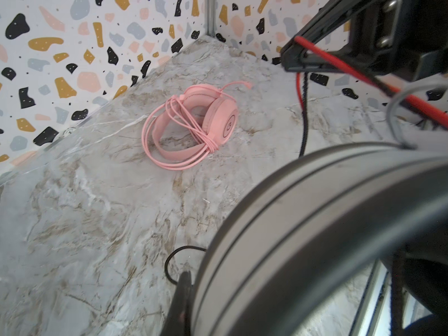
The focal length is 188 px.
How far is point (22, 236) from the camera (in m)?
0.381
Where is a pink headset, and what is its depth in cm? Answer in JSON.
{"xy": [197, 124], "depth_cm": 41.5}
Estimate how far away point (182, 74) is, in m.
0.605
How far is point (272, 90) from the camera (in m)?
0.557
